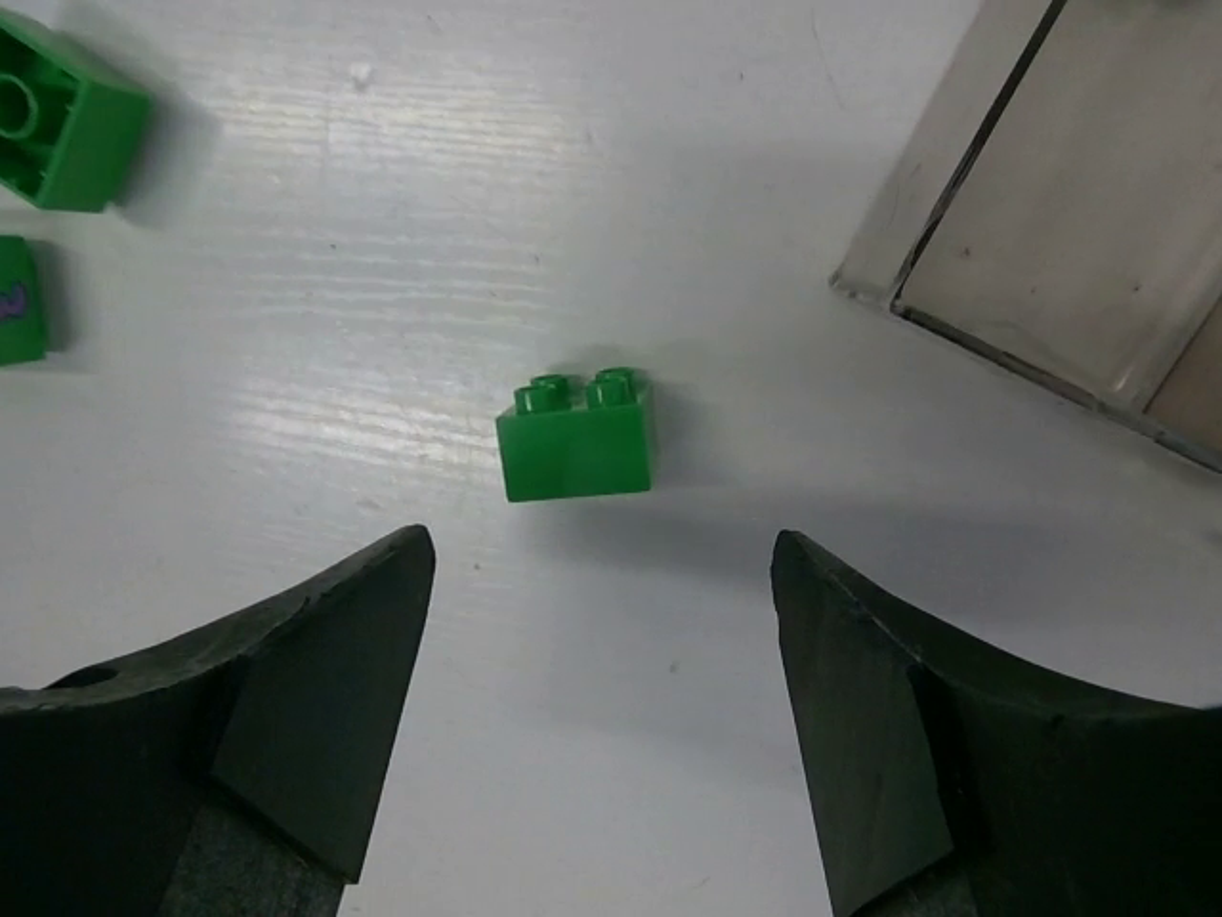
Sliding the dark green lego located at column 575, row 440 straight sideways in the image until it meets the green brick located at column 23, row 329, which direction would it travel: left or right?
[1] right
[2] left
2
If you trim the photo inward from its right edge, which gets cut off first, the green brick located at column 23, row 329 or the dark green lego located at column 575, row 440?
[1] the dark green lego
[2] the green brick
1
